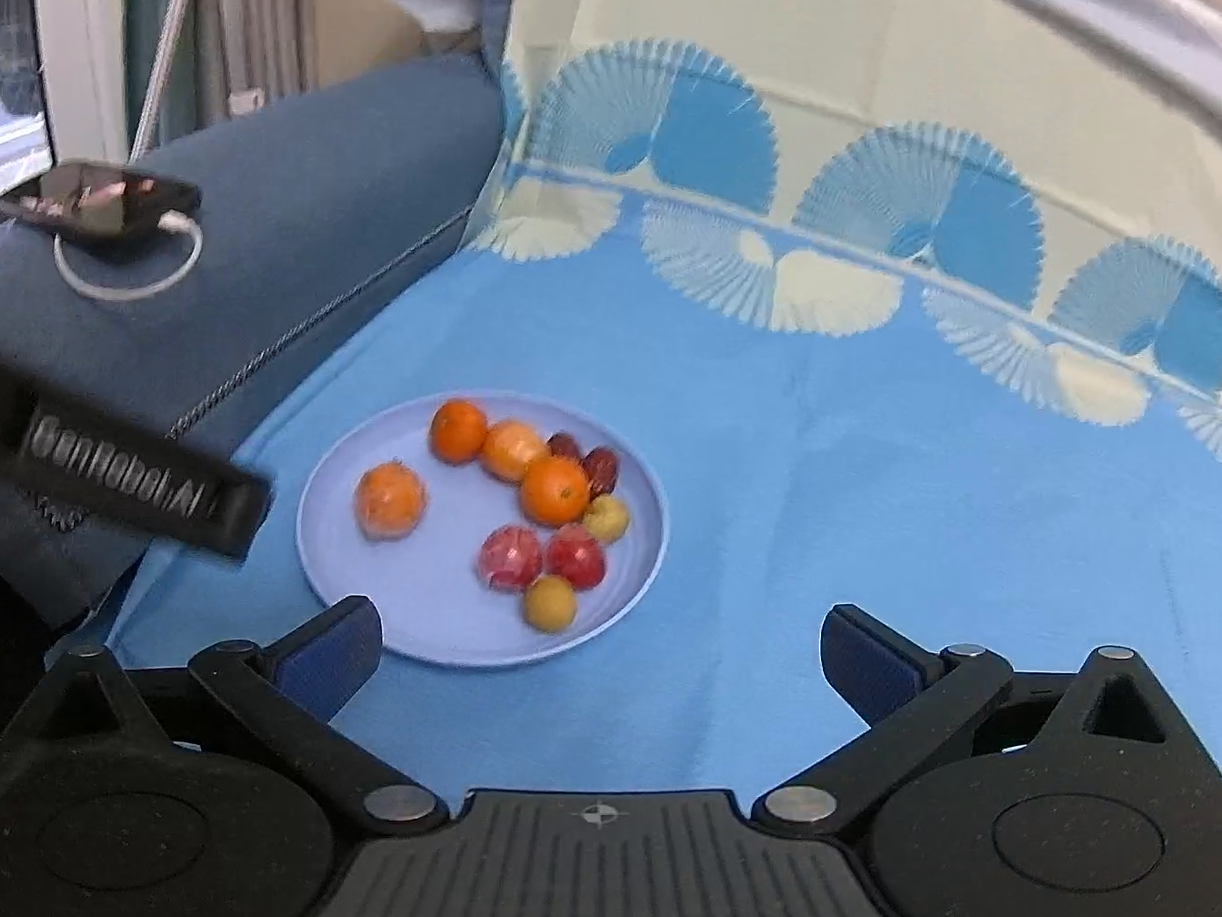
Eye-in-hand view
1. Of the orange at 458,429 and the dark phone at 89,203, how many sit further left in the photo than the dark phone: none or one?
none
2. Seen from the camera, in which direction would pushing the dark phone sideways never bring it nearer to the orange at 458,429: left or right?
left
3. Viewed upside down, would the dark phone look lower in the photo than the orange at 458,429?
yes
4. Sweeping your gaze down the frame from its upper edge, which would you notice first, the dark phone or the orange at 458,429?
the dark phone
